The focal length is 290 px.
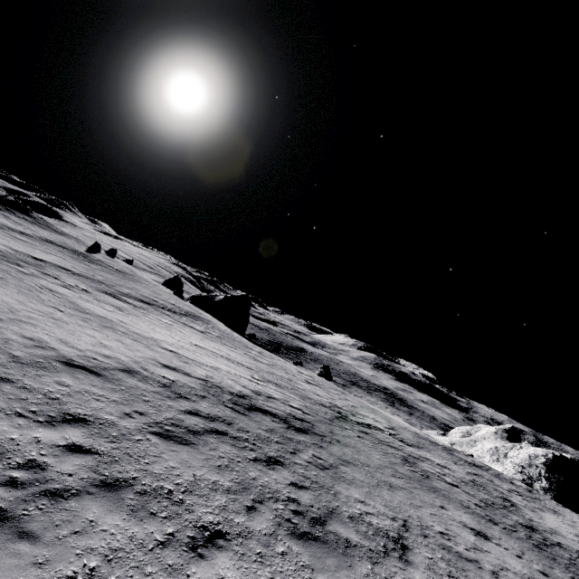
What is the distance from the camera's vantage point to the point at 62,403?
7117mm

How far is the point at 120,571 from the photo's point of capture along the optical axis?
412 cm

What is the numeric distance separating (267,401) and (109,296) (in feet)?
49.0

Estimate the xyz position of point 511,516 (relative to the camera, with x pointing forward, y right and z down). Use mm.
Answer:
(15289, 11730, 11968)

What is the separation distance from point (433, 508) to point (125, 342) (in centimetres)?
1499

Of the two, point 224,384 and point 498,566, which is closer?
point 498,566

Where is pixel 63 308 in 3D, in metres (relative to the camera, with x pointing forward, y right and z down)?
(14.08, -10.98, 0.90)

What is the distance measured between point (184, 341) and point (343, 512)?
548 inches

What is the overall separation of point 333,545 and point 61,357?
947 centimetres

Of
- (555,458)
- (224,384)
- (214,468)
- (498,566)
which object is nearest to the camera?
(214,468)

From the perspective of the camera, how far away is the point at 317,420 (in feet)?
52.1

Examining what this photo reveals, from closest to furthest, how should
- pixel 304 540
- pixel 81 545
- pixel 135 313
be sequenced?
pixel 81 545, pixel 304 540, pixel 135 313

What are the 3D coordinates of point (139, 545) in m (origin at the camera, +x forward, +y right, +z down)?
(4.60, -2.38, 4.08)

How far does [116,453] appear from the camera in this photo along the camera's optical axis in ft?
20.7

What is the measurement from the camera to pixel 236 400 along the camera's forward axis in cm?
1303

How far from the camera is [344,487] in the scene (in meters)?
9.83

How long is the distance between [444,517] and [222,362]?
1323 centimetres

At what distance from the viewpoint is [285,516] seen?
6961 millimetres

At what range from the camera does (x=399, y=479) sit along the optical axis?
42.5 feet

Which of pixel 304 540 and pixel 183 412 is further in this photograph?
pixel 183 412

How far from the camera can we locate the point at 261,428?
11297 mm

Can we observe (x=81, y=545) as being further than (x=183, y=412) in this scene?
No

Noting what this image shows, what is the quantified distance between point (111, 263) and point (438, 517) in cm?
4384
